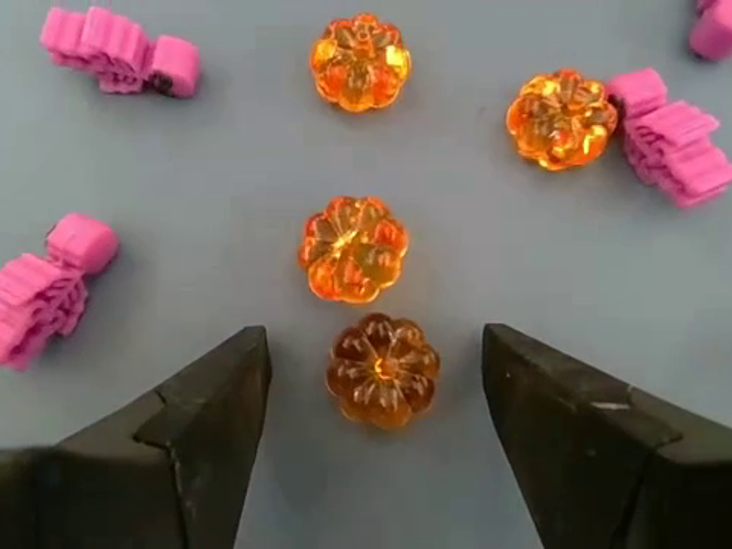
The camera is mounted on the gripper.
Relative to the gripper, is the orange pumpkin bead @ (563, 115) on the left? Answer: No.
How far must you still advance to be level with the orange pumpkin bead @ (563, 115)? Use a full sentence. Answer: Along the tool axis, the orange pumpkin bead @ (563, 115) sits beyond the tool tip by 1.8 centimetres.
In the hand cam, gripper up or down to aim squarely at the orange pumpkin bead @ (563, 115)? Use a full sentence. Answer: To aim directly at the orange pumpkin bead @ (563, 115), the end effector must shift, in its own camera frame, up.
